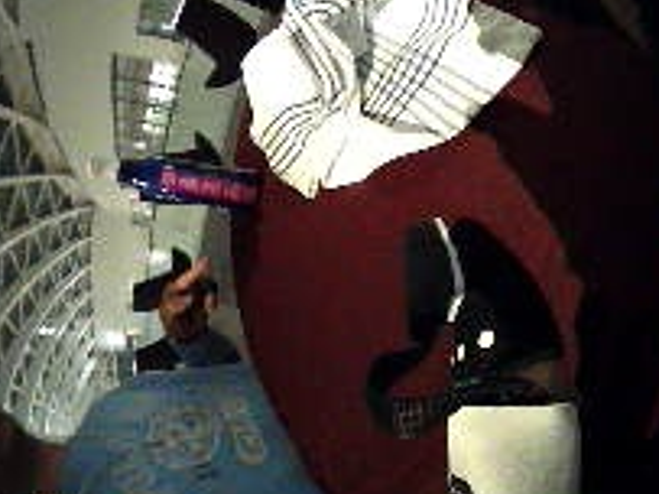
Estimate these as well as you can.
closest to lens, pixel <293, 24> or pixel <141, 401> = pixel <293, 24>
deeper object, pixel <339, 125> vs pixel <154, 433> = pixel <154, 433>
range to pixel <280, 76> (metres) = 0.19
more remote of pixel <245, 459> and pixel <219, 261> = pixel <219, 261>
pixel <154, 433> to pixel <293, 24> straight line (metres) = 0.51
